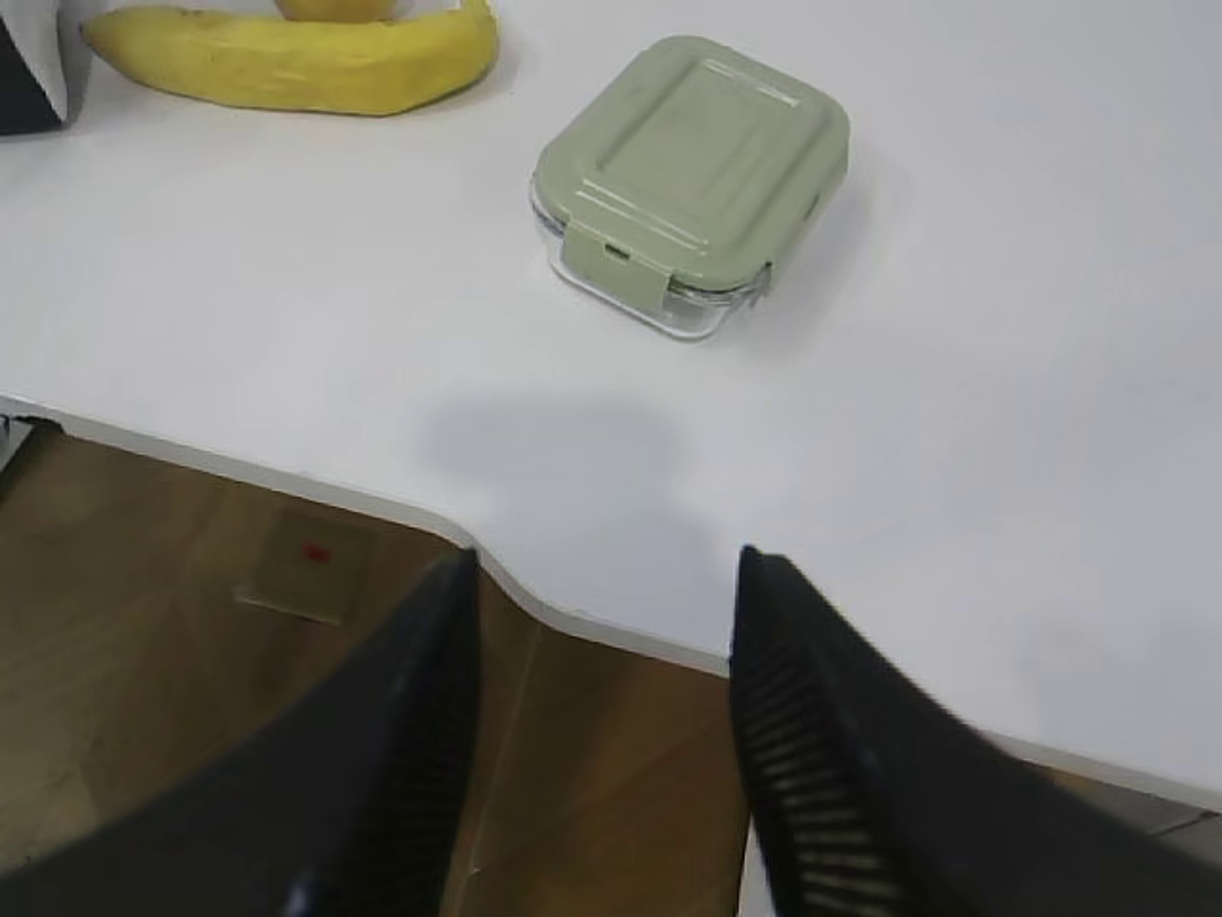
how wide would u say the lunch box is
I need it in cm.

10.8 cm.

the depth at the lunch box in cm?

38.4 cm.

